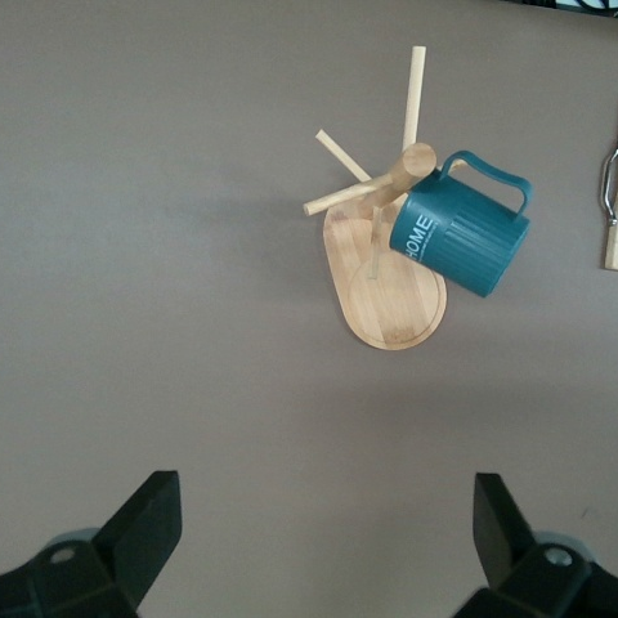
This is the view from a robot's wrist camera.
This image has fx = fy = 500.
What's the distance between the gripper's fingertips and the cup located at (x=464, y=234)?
approx. 11.2 inches
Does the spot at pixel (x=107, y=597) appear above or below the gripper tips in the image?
below
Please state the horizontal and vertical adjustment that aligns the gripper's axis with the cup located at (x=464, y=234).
3.7 inches to the right, 4.1 inches up
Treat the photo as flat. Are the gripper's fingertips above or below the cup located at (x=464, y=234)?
below
